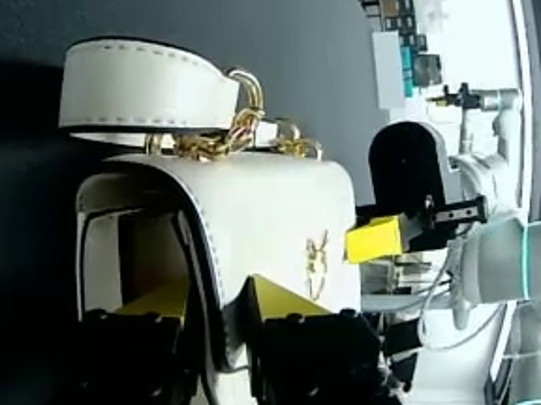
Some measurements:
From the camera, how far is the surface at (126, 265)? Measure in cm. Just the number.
11.2
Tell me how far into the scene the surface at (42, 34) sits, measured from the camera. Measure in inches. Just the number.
3.6
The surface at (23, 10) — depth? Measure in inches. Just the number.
3.3
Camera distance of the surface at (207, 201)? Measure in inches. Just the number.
4.1
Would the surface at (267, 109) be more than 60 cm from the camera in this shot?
nope
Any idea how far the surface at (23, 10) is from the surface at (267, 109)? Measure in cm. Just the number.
19.7
